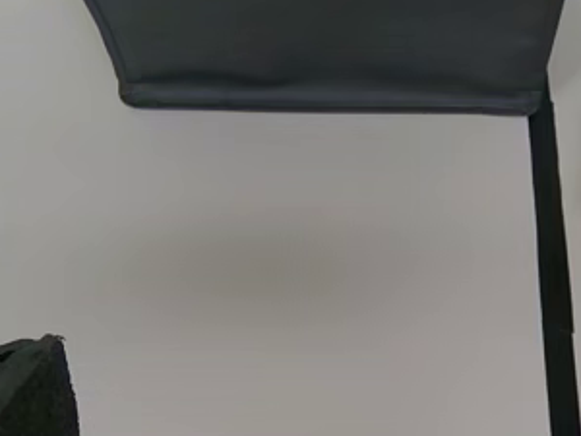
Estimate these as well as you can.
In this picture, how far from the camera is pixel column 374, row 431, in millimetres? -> 427 mm from the camera.
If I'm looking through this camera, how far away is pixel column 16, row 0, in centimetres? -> About 63.2 cm from the camera.
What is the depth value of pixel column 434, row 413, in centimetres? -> Pixel column 434, row 413 sits about 42.9 cm away.
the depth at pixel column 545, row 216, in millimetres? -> 491 mm.
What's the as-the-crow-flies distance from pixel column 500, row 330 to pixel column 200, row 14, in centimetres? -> roughly 26.7 cm
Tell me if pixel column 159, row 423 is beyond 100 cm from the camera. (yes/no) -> No
